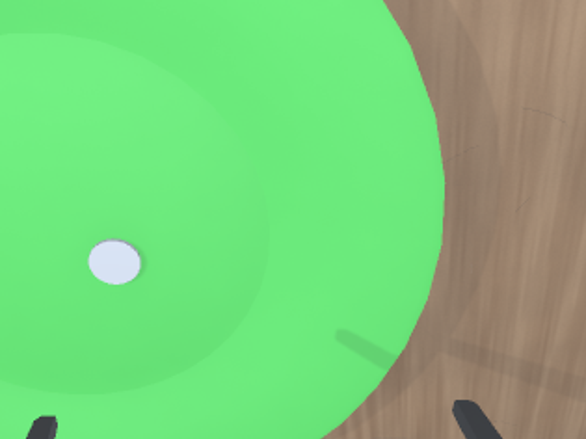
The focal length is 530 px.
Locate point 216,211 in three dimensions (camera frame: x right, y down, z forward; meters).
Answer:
(-0.027, -0.003, 0.183)

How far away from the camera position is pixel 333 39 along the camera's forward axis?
0.489 ft

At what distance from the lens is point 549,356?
0.247 m

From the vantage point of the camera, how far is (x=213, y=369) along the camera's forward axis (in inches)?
8.42

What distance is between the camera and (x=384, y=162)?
0.169 m

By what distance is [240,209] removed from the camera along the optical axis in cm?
18.4

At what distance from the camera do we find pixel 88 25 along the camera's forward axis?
0.147 m

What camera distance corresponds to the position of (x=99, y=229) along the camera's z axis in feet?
0.585

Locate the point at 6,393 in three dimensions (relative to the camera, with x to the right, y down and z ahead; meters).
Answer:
(-0.119, 0.072, 0.203)

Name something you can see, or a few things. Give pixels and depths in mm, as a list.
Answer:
- coin (114, 261): 183 mm

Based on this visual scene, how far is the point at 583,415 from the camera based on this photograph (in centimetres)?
27.0
